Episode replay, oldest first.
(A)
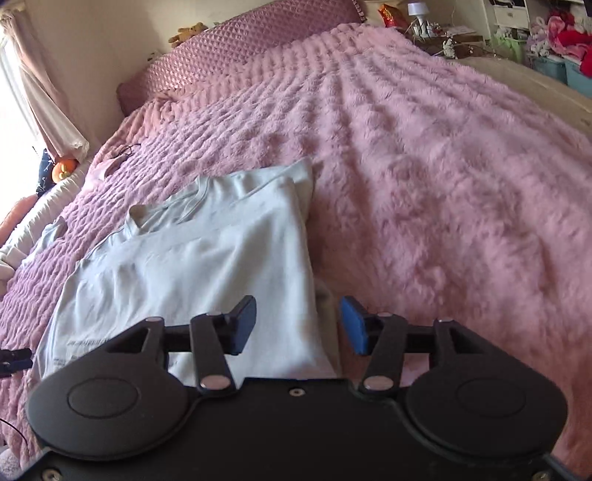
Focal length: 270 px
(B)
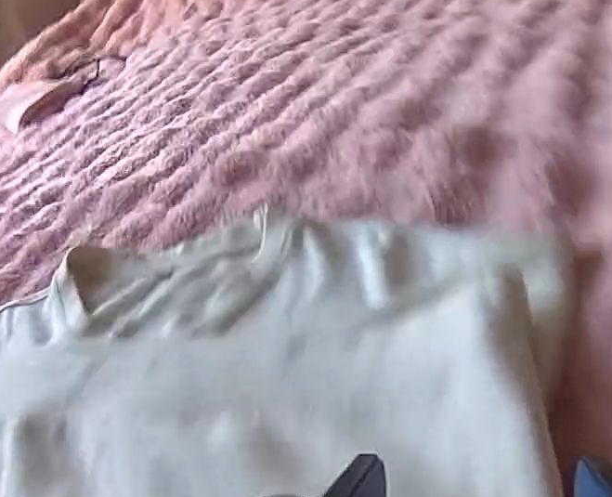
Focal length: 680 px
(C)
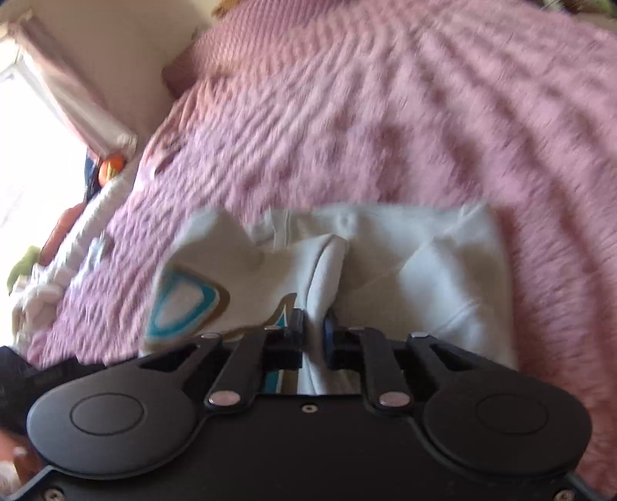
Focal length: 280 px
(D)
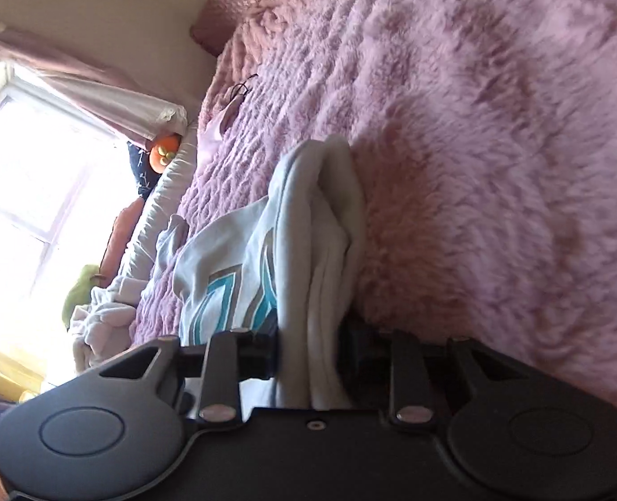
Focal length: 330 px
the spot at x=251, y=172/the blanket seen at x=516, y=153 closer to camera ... The blanket seen at x=516, y=153
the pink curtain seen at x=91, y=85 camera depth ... 126 centimeters
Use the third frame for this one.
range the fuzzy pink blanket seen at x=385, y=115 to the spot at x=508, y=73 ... 18 centimeters
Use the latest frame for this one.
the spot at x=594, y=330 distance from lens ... 6 centimeters
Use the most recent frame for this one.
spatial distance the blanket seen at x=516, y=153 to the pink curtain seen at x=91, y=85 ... 183 centimeters
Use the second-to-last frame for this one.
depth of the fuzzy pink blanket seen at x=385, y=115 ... 32 centimeters
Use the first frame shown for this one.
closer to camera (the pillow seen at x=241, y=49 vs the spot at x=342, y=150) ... The spot at x=342, y=150
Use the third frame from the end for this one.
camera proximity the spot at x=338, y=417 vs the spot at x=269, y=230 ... The spot at x=338, y=417
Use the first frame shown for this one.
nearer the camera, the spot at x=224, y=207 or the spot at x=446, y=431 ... The spot at x=446, y=431
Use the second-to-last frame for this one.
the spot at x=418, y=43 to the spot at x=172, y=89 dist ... 197 centimeters
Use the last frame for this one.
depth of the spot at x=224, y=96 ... 131 centimeters
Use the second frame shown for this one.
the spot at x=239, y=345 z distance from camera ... 36 centimeters
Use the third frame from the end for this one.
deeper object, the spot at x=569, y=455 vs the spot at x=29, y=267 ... The spot at x=29, y=267
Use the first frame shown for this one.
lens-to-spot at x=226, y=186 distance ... 40 centimeters
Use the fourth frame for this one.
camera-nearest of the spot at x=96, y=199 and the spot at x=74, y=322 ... The spot at x=74, y=322
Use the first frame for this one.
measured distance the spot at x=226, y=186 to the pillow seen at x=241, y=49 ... 170 centimeters
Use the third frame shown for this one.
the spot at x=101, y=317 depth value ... 47 centimeters
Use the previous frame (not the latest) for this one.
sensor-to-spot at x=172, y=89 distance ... 176 centimeters
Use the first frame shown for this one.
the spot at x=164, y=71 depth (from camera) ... 164 centimeters
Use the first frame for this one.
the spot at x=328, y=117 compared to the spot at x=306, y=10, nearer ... The spot at x=328, y=117
